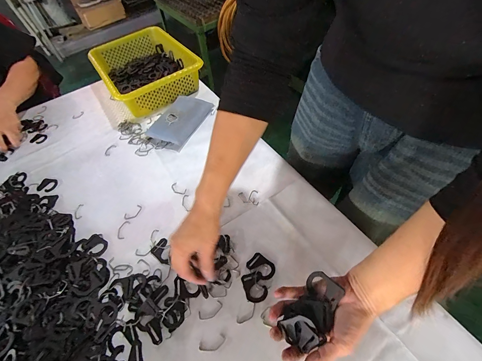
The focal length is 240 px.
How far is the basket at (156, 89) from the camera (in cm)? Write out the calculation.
Edge pixels: (112, 98), (197, 55)
Actual size ≈ 29.2 cm
Size in pixels = √((197 - 112)² + (98 - 55)²) = 95 px
Depth = focal length × actual size / size in pixels = 240 × 29.2 / 95 = 73.8 cm
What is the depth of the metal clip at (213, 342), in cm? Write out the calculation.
Edge pixels: (199, 343), (225, 341)
Actual size ≈ 3.7 cm
Size in pixels = √((225 - 199)² + (343 - 341)²) = 26 px
Depth = focal length × actual size / size in pixels = 240 × 3.7 / 26 = 34.2 cm
